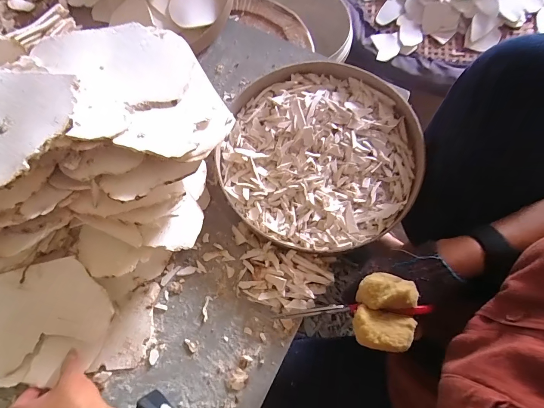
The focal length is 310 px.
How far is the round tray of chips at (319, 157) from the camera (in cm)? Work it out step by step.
Opposite edges: (214, 157), (424, 157)
True size ≈ 32.4 cm
Size in pixels = 424 - 214 = 210 px
Depth = focal length · true size / size in pixels = 310 · 32.4 / 210 = 47.8 cm
